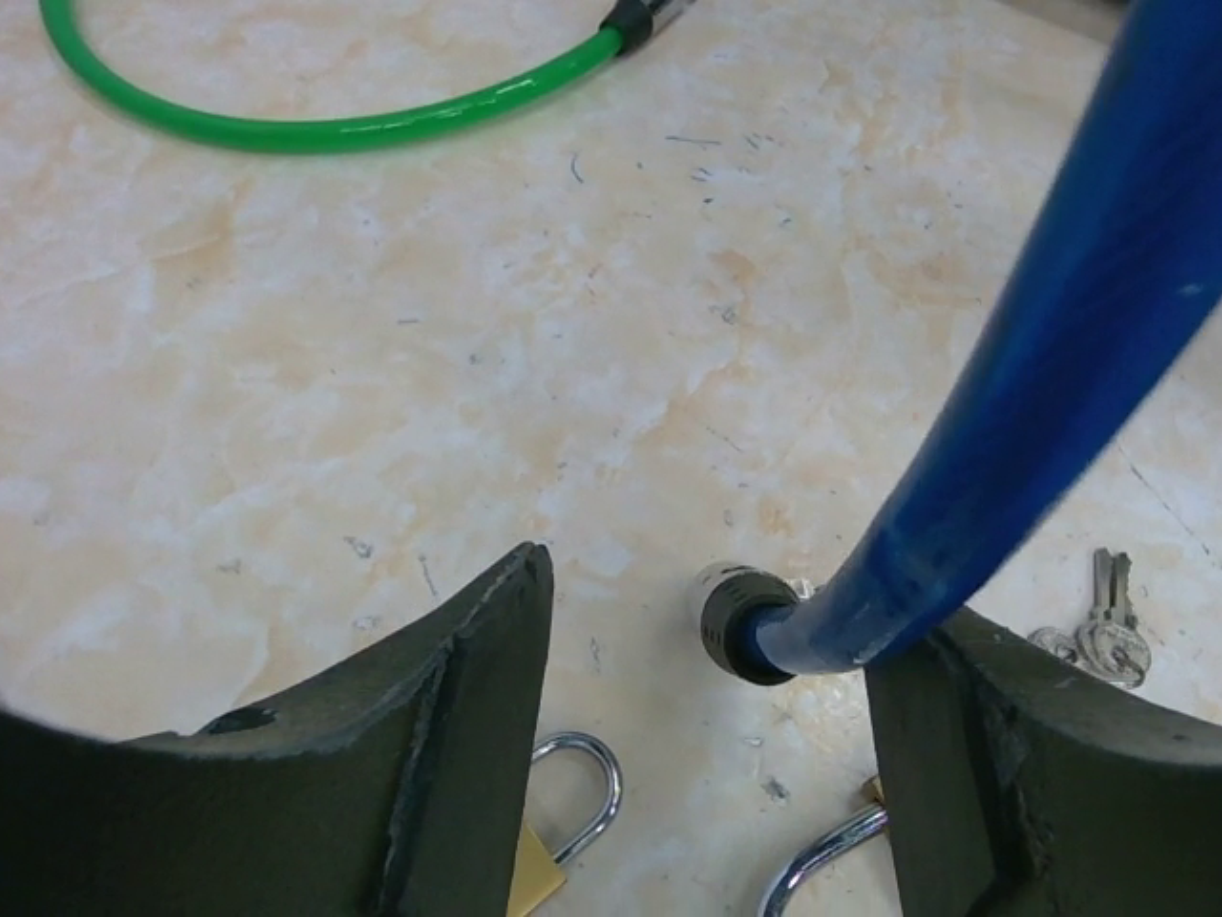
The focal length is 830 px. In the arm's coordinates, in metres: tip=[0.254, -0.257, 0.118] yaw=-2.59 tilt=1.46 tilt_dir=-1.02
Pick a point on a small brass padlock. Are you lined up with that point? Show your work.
Small brass padlock: pixel (537, 879)
Where the gripper would land if it went straight down: (699, 729)
Offset right in the picture ≈ -0.040 m
Offset up in the picture ≈ -0.040 m
Picture right, in the arm's axes = (cos(yaw), sin(yaw)) = (cos(-2.59), sin(-2.59)) = (-0.852, -0.524)
Picture up, in the arm's axes = (-sin(yaw), cos(yaw)) = (0.524, -0.852)
Move = offset right × picture right + offset up × picture up = -0.040 × (-0.852, -0.524) + (-0.040) × (0.524, -0.852) = (0.013, 0.055) m
Target = tip + move = (0.254, -0.257) + (0.013, 0.055) = (0.267, -0.202) m
Length of the move = √(0.013² + 0.055²) = 0.057 m
Lined up (within 0.02 m)? 0.057 ≥ 0.02, so no
